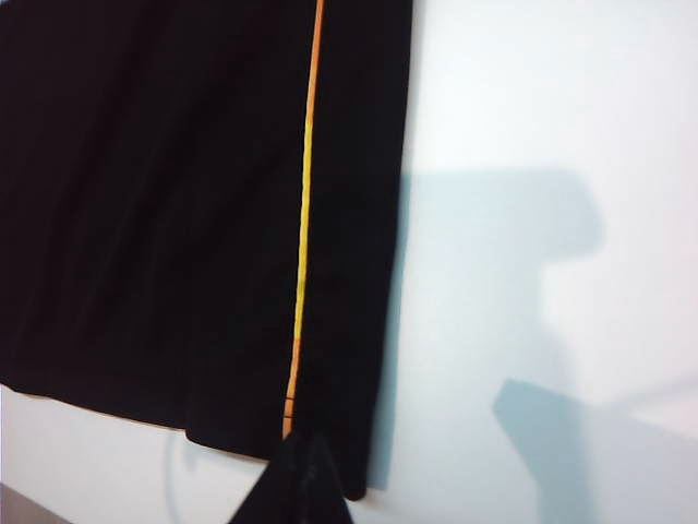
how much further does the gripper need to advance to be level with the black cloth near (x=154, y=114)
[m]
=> 0.169 m
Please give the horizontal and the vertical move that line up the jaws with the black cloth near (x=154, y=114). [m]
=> left by 0.088 m, then up by 0.019 m
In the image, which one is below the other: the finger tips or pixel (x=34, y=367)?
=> the finger tips
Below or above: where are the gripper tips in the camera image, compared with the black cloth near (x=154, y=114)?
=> below
